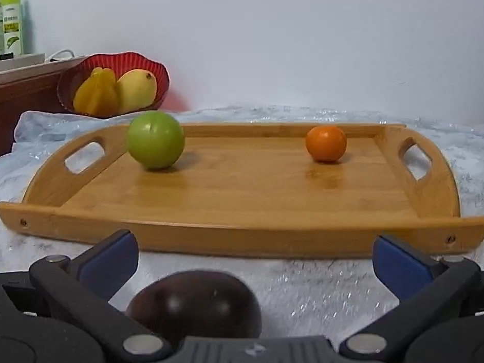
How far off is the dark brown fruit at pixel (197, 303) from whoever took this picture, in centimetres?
15.0 cm.

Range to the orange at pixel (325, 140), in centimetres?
38.1 cm.

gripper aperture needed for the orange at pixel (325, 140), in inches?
1.6 in.

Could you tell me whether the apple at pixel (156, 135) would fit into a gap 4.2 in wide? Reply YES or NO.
YES.

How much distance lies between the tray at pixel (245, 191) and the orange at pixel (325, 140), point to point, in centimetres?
10.1 cm.

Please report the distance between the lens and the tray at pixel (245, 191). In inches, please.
13.3 in.

